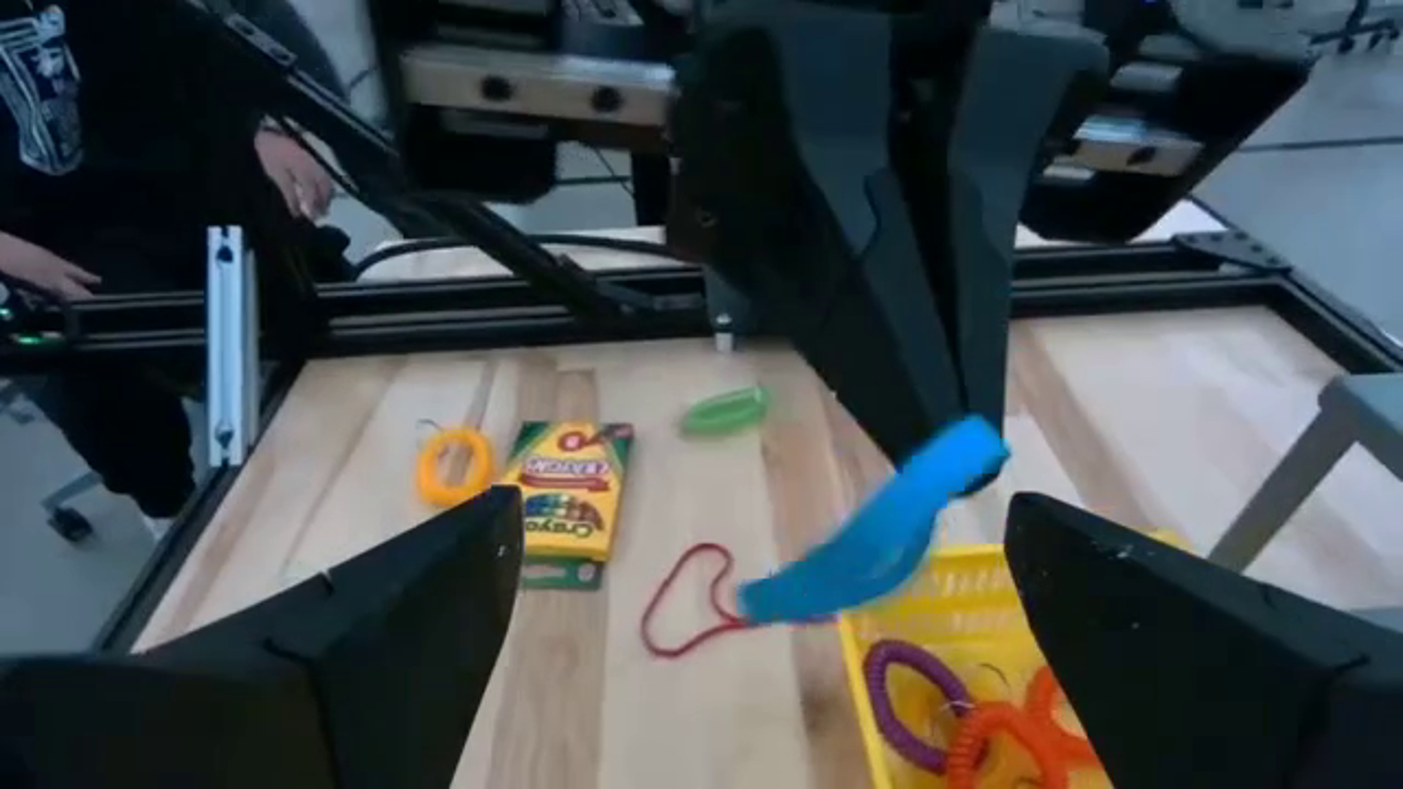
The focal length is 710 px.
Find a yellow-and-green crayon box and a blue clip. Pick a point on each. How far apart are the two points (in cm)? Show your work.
Yellow-and-green crayon box: pixel (566, 463), depth ≈ 41.5 cm
Blue clip: pixel (864, 562), depth ≈ 10.4 cm
Difference in the image plane ≈ 10.4 cm
Depth difference = 41.5 - 10.4 = 31.1 cm
Distance = √(difference in the image plane² + depth difference²) = √(10.4² + 31.1²) = 32.8 cm
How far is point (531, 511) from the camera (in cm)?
38.8
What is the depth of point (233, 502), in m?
0.412
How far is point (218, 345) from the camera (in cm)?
44.2
